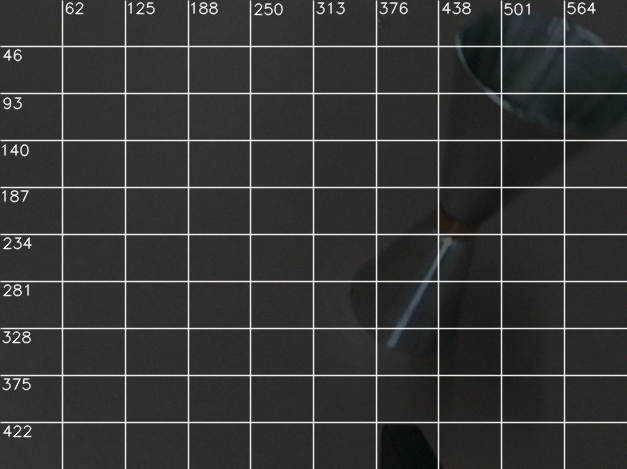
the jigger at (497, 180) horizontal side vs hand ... Right.
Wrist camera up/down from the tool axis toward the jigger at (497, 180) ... Up.
